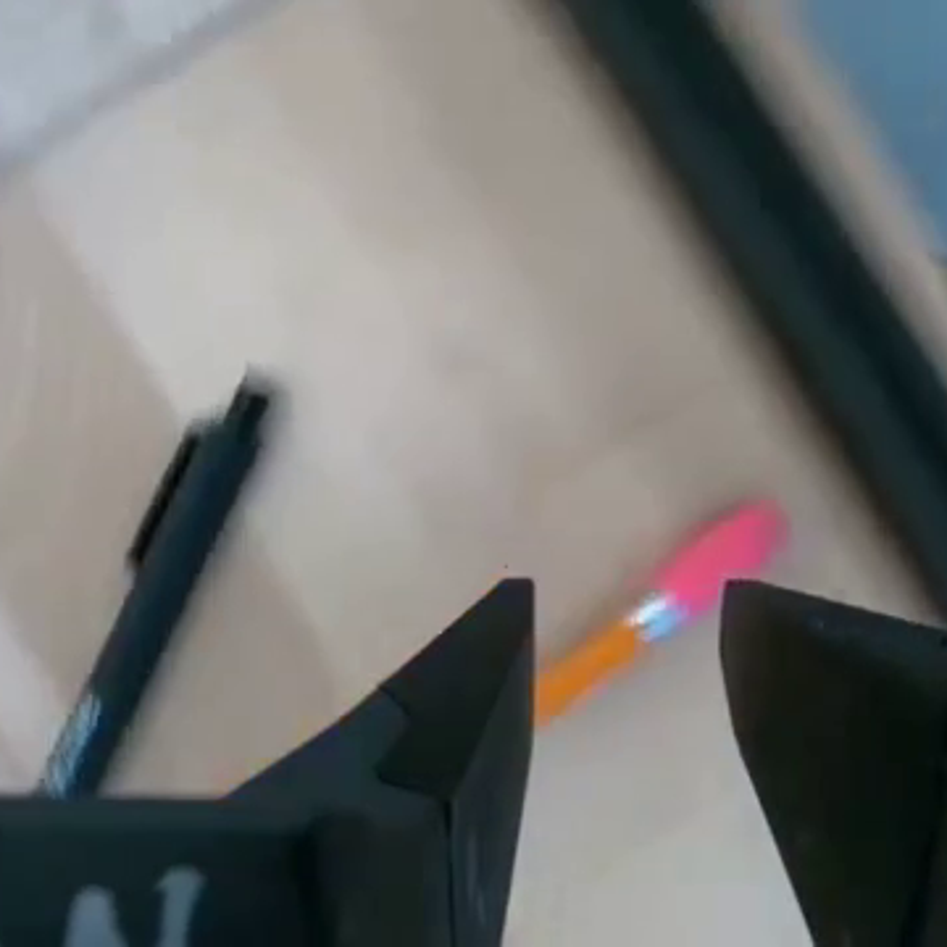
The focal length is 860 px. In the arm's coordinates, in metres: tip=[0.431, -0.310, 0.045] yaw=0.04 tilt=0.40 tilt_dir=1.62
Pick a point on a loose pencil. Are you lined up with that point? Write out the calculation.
Loose pencil: at (653, 611)
Where the gripper would land: (610, 581)
Gap right in the image ≈ 0.008 m
Gap up in the image ≈ -0.005 m
Image right, in the arm's axes = (cos(yaw), sin(yaw)) = (cos(0.04), sin(0.04)) = (0.999, 0.040)
Image up, in the arm's axes = (-sin(yaw), cos(yaw)) = (-0.040, 0.999)
Move = gap right * image right + gap up * image up = 0.008 * (0.999, 0.040) + (-0.005) * (-0.040, 0.999) = (0.008, -0.005) m
Goal = tip + move = (0.431, -0.310) + (0.008, -0.005) = (0.439, -0.315) m
Length of the move = sqrt(0.008^2 + (-0.005)^2) = 0.009 m
Lined up (within 0.02 m)? 0.009 < 0.02, so yes
